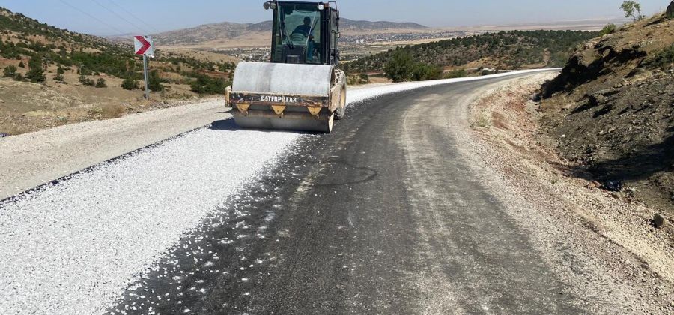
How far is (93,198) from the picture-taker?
556 centimetres

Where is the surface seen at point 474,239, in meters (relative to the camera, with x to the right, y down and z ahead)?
(1.47, 0.88, 4.76)

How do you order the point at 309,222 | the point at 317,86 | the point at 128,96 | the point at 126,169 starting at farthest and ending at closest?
the point at 128,96
the point at 317,86
the point at 126,169
the point at 309,222

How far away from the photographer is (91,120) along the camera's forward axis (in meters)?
12.2

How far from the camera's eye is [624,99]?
11.9m

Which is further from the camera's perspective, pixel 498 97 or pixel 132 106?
pixel 498 97

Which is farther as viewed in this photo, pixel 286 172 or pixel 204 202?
pixel 286 172

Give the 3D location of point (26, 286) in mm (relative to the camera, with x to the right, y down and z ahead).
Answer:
(-2471, 1022, 3537)

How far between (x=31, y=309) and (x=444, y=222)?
13.3 feet

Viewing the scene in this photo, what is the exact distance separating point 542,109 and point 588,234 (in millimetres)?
14378

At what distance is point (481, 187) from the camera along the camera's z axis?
263 inches

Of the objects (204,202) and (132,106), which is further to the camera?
(132,106)

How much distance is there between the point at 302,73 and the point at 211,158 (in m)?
3.24

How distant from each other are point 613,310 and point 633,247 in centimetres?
177

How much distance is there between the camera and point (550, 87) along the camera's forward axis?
2136 cm

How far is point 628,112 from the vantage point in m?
11.0

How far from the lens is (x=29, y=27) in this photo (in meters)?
54.9

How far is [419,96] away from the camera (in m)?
20.4

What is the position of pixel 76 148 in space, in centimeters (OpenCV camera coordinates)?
(-501, -17, 853)

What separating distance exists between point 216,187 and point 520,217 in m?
4.05

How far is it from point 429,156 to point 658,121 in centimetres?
520

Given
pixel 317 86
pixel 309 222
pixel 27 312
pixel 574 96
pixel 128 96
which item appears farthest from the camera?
pixel 128 96

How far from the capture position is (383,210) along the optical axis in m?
5.63
